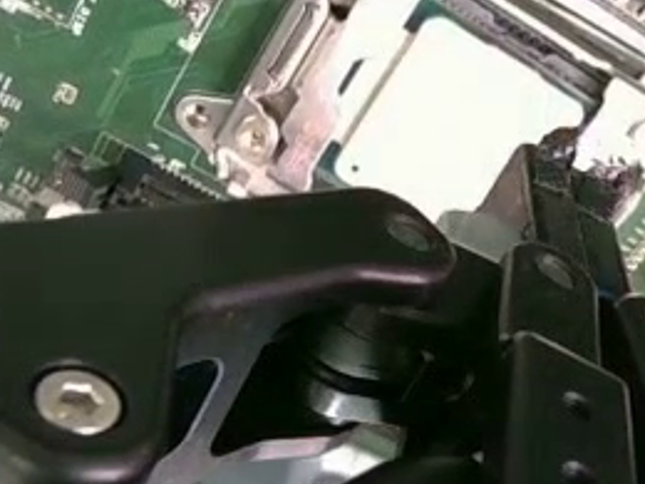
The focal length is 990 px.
Between the point at [422, 259] and the point at [93, 296], the nearer to the camera turns out to be the point at [93, 296].
From the lens, the point at [112, 405] is about 77 millimeters away.
The point at [482, 269] appears at a camera distance of 125 millimeters.
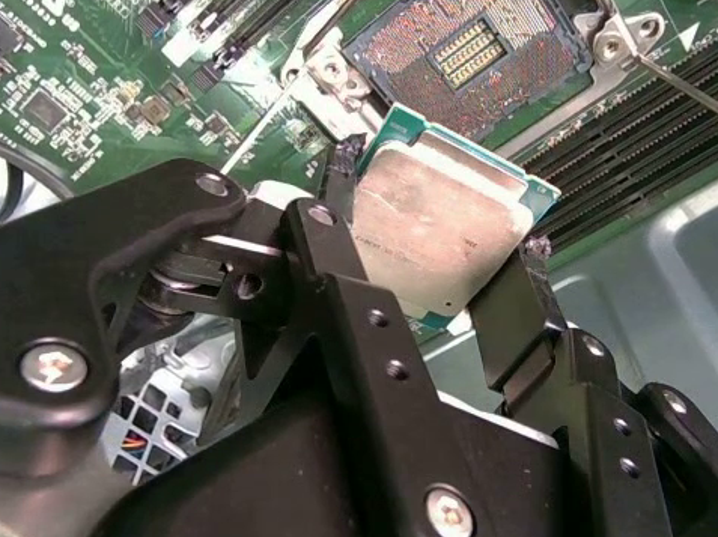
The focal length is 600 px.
From the lens, the point at [42, 336] is about 68 millimeters away.
The point at [644, 91] appears at a camera distance of 185 millimeters.
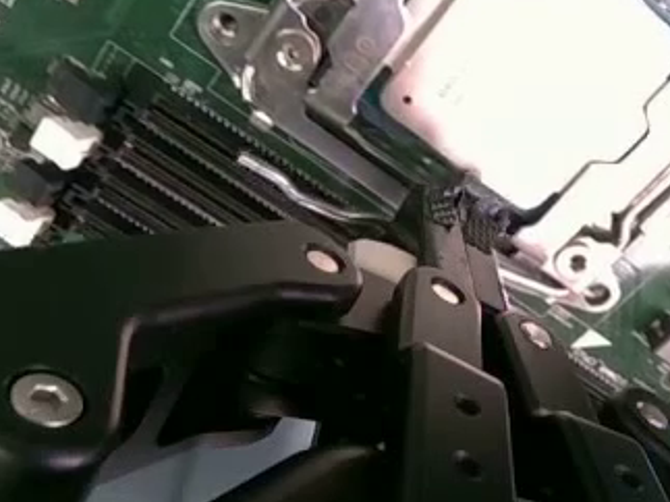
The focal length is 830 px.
From the lens, the point at [173, 442] is about 105 millimeters away.
The point at [540, 305] appears at a camera distance of 177 millimeters.
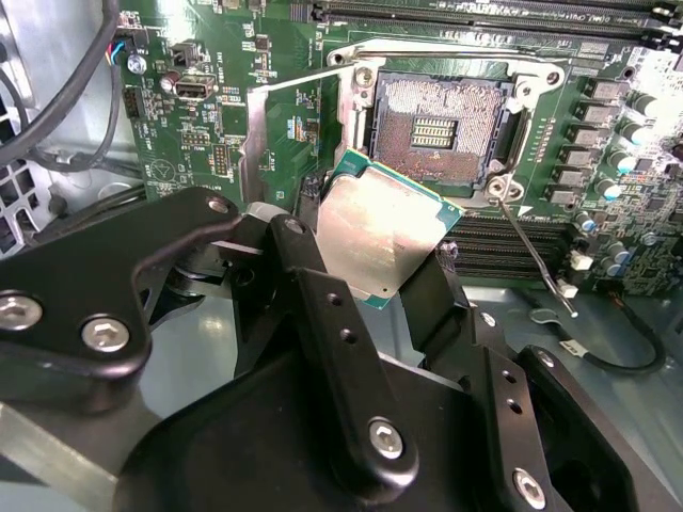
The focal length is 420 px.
From the lens, the point at [559, 148] is about 202 millimeters away.
The point at [58, 249] appears at a camera distance of 75 millimeters.
